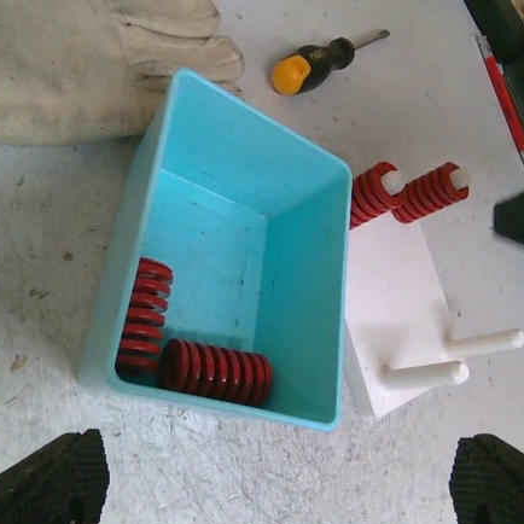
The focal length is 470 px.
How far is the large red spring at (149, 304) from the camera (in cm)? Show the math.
Actual span ~ 5.3 cm
Endpoints: (134, 374), (159, 262)
Apparent span = sqrt((159 - 134)**2 + (374 - 262)**2) = 115 px
Depth = focal length * actual span / apparent span = 470 * 5.3 / 115 = 21.7 cm
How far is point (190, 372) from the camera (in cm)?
21.9
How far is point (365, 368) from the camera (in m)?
0.312
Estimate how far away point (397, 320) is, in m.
0.345
